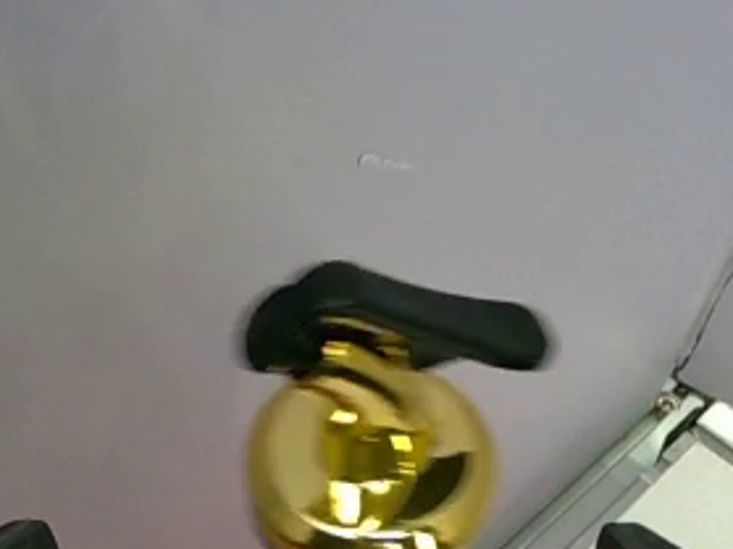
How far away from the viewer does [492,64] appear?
225 mm

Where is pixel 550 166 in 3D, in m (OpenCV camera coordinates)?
(0.047, -0.027, 0.271)

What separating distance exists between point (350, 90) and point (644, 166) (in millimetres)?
155

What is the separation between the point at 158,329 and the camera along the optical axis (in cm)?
18.7

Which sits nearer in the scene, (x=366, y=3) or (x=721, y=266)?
(x=366, y=3)

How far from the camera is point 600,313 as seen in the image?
1.214 feet

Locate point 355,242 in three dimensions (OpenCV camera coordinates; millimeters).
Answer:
(-2, -6, 222)

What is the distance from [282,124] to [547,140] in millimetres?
99

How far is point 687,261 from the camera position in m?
0.414

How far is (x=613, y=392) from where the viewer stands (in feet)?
1.438

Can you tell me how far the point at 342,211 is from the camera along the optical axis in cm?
21.2

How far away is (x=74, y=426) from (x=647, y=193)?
0.705 feet

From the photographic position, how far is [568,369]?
0.377 m

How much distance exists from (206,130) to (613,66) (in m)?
0.135

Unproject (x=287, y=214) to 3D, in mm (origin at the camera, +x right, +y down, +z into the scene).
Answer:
(-15, -11, 198)

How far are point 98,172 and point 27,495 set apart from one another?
0.065 meters

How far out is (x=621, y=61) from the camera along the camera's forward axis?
0.270 m

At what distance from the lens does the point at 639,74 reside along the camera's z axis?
0.931 ft

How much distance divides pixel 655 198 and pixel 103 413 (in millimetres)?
219
